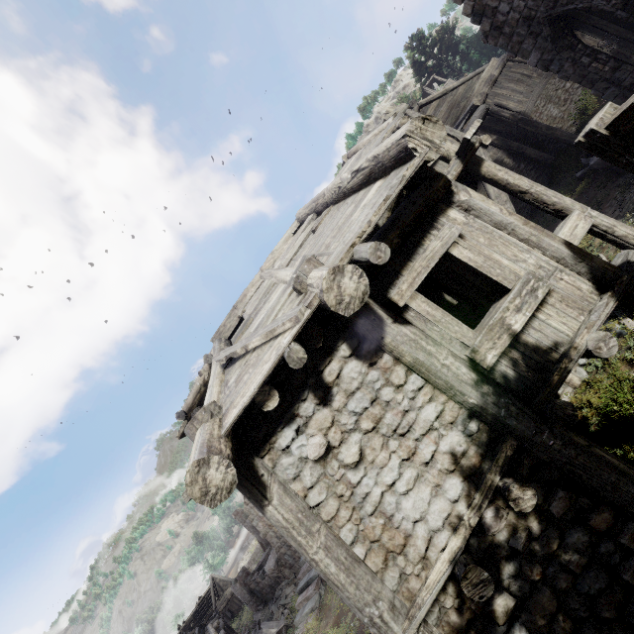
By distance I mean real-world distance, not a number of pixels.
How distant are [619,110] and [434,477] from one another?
4.12m

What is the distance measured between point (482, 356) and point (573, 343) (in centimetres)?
104

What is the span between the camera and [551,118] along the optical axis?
55.6ft

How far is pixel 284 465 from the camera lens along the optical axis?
407 cm

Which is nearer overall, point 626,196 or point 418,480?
point 418,480

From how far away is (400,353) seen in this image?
4.00m

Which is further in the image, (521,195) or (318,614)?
(318,614)

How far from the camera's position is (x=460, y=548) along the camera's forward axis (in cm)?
348

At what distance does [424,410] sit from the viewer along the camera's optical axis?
12.9 feet

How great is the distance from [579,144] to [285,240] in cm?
730

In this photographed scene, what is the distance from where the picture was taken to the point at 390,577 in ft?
11.9

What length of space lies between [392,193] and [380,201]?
0.17m

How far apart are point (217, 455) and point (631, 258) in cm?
561

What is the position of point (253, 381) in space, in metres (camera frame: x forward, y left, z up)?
(3.94, 0.79, -0.81)

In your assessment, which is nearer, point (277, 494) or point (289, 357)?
point (289, 357)

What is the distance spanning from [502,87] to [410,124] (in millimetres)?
19361

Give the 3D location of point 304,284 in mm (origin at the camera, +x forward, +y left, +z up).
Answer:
(4332, 169, 440)

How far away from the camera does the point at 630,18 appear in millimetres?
8742

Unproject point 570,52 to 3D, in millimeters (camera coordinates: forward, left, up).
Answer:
(10664, -8515, 8881)

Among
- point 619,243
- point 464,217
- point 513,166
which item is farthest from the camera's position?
point 513,166

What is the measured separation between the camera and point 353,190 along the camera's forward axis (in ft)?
18.9

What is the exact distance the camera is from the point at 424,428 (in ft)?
12.8

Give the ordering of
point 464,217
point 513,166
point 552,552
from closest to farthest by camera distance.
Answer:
point 552,552, point 464,217, point 513,166
